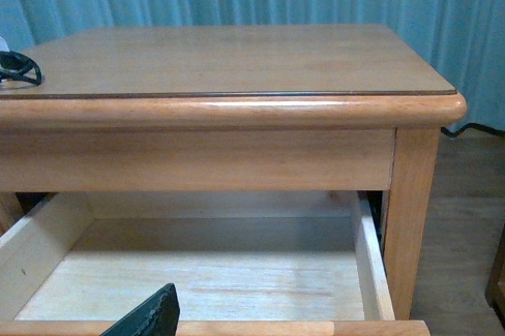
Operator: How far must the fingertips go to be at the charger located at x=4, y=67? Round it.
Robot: Approx. 38cm.
